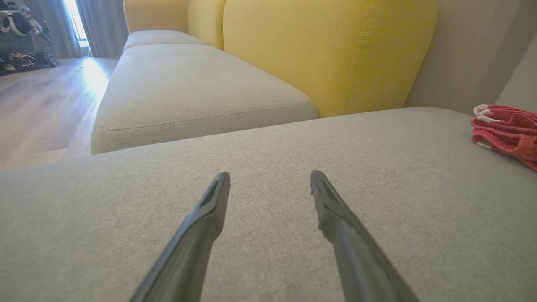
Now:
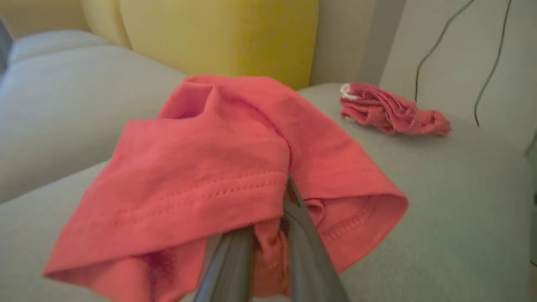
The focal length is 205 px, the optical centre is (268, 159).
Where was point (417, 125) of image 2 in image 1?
out of view
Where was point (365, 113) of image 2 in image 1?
[514, 140]
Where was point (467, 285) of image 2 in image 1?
out of view
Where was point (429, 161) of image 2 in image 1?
out of view
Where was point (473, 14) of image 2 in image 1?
out of view
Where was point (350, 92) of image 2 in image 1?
[489, 114]
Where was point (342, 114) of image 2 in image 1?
[474, 137]
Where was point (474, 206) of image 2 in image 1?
out of view
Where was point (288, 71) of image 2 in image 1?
[388, 87]
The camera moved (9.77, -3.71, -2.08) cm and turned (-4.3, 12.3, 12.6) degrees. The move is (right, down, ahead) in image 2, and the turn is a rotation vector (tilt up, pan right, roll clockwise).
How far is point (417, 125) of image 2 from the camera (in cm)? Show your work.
Match in image 1: out of view, so can't triangulate
Depth: about 31.9 cm
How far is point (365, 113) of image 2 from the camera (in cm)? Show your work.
Match in image 1: (514, 140)
Lens distortion: too large to triangulate
Depth: about 36.1 cm
